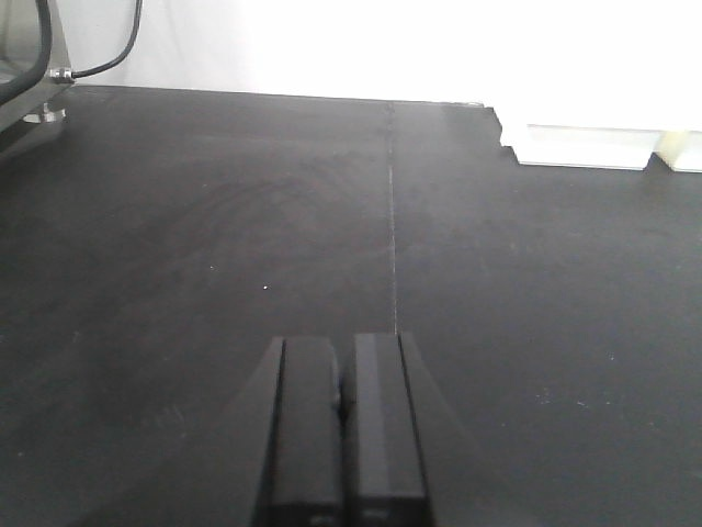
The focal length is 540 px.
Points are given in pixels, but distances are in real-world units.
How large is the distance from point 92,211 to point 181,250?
11.0 cm

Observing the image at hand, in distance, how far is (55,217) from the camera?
462 millimetres

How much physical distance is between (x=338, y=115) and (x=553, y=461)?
508 millimetres

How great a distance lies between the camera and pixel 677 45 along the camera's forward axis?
693mm

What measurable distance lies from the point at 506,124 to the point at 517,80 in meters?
0.155

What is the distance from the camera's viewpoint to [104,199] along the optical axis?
0.493m

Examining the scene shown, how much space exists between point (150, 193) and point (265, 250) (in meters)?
0.149

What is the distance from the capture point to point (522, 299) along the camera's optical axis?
0.384 meters

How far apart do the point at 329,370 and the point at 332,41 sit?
699 mm

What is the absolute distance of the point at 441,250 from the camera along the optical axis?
1.422 ft

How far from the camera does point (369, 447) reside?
80 millimetres

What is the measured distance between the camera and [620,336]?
35.5 centimetres

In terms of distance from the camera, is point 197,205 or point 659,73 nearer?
point 197,205

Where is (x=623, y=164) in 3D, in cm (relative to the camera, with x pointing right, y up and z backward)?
(29.8, 8.0, -57.1)

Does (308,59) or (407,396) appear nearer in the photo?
(407,396)

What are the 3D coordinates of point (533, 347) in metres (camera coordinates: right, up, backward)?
(0.123, -0.068, -0.343)

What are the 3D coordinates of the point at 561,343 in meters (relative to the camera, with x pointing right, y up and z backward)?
(0.142, -0.066, -0.347)

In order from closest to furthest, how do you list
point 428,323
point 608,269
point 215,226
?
1. point 428,323
2. point 608,269
3. point 215,226

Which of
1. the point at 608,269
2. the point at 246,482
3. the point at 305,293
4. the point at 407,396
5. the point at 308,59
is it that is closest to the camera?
the point at 246,482

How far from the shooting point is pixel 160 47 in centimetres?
75.4

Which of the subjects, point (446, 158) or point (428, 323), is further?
point (446, 158)

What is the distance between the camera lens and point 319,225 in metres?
0.463

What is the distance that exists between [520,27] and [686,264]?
1.309 feet
